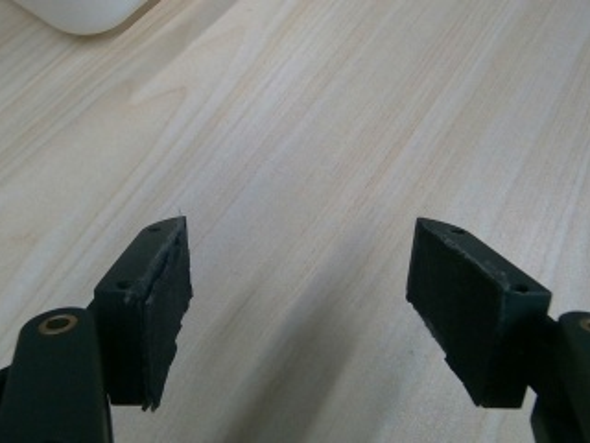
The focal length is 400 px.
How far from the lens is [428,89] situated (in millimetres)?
171

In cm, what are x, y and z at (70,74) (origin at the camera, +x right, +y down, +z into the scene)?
(-9.5, -6.2, 16.3)

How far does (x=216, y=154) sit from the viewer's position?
15.3 centimetres

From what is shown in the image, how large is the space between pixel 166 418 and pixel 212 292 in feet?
0.132

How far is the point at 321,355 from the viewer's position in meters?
0.128

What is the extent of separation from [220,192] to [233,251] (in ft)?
0.077

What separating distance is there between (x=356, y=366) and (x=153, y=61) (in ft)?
0.477

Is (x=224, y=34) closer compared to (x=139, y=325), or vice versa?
(x=139, y=325)

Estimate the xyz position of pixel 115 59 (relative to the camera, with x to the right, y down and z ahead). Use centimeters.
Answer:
(-7.8, -7.0, 16.7)

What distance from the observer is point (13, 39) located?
168 mm

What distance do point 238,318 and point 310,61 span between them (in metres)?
0.112

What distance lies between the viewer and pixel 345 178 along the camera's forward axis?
0.502 feet

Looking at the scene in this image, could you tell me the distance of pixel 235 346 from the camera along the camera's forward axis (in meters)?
0.127

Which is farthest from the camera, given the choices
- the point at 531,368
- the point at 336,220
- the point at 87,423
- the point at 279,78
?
the point at 279,78

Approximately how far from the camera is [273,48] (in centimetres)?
17.4

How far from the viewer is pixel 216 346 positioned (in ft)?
0.417

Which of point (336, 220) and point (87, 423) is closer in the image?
point (87, 423)

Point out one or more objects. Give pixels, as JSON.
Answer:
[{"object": "tub", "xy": [83, 13]}]
